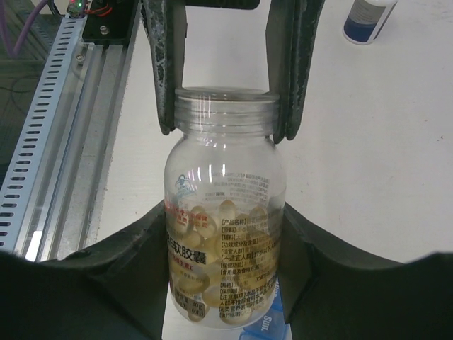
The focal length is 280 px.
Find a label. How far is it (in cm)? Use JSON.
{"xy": [365, 13], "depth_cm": 36.3}
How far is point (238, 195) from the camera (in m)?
0.098
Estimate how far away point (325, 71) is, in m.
0.382
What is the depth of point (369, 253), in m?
0.078
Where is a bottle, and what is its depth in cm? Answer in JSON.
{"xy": [225, 180], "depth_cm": 9.7}
